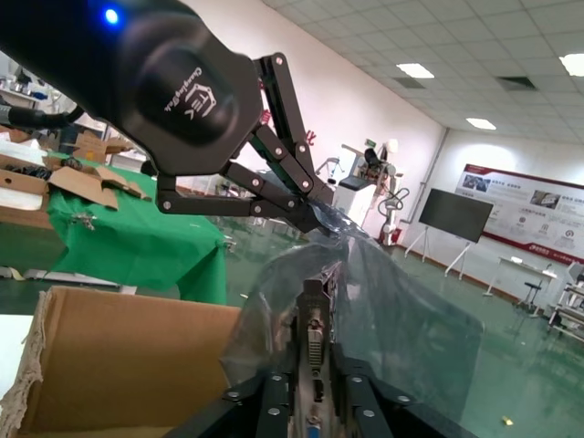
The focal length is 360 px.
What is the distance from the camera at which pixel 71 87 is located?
16.4cm

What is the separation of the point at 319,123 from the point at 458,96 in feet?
8.463

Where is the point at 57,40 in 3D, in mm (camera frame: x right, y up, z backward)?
(-99, 76, -148)

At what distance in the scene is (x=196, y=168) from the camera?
19.7 centimetres

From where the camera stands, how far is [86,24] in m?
0.146

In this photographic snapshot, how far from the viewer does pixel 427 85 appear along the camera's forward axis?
21.443 ft

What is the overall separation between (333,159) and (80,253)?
624.9 centimetres

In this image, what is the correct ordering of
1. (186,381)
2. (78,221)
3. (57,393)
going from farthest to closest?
(78,221)
(186,381)
(57,393)

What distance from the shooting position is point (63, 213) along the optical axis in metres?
1.074

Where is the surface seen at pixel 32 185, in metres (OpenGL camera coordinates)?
(-0.861, 0.118, -1.164)

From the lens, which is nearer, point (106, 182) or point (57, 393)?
point (57, 393)

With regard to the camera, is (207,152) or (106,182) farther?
(106,182)

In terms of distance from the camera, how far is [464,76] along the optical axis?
5.749 m

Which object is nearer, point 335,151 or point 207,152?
point 207,152

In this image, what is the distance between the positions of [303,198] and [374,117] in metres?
7.579

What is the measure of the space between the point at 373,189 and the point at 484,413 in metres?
1.869

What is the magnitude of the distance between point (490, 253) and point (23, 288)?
695.6 centimetres

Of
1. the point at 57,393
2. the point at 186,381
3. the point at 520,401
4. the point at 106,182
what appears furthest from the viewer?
the point at 520,401

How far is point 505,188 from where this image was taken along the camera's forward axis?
680.8cm

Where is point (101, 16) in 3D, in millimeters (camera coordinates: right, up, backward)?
(-80, 85, -148)

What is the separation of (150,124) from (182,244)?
1167mm

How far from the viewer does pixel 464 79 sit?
5885 millimetres

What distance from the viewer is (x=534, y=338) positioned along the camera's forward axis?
4.684 metres
